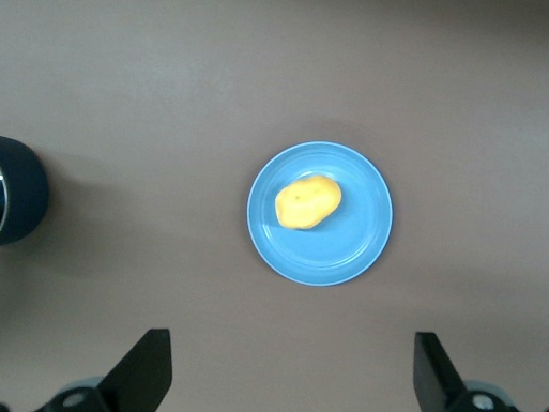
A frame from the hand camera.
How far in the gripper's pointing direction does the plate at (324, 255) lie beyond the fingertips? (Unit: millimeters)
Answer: Approximately 418 mm.
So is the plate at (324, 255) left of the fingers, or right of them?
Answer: Right.
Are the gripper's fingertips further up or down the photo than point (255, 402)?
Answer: Up.
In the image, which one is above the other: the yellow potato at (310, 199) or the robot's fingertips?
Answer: The yellow potato at (310, 199).
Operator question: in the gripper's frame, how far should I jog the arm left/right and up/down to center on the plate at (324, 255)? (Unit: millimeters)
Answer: Right: 16 mm, down: 82 mm.
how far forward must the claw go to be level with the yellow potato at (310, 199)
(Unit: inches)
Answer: Approximately 14.9 in.
